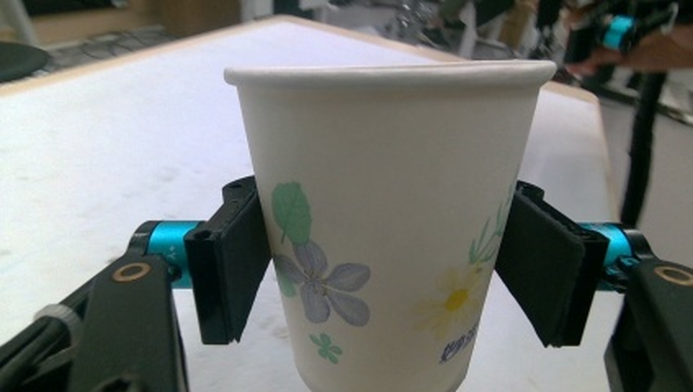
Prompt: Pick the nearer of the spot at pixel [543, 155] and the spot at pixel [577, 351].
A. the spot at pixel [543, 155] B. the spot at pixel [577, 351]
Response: B.

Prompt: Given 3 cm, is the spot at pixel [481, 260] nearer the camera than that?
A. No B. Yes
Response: A.

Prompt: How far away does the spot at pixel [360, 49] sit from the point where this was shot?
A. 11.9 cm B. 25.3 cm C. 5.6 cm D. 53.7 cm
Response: D.

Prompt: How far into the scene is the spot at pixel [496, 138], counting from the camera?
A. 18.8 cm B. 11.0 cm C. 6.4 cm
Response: C.

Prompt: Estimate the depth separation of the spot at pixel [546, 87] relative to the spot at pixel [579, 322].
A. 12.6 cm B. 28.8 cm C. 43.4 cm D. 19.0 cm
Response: C.

